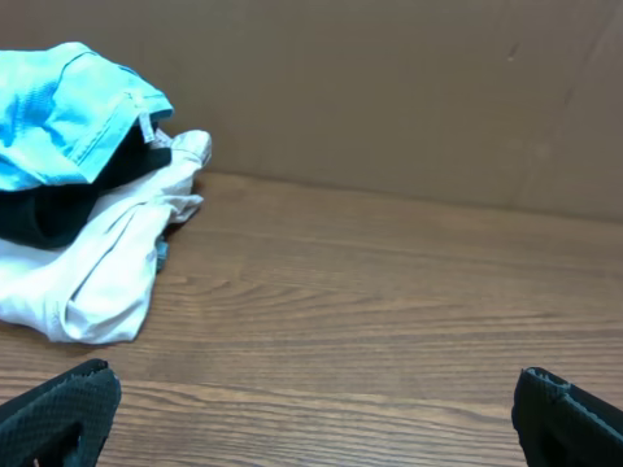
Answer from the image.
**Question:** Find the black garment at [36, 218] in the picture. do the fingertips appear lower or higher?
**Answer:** Lower.

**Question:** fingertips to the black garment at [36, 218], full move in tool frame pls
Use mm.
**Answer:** 205 mm left / 52 mm down / 208 mm forward.

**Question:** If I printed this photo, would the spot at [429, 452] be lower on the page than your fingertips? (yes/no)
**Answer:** Yes.

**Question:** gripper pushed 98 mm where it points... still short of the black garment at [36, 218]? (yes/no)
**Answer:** Yes.

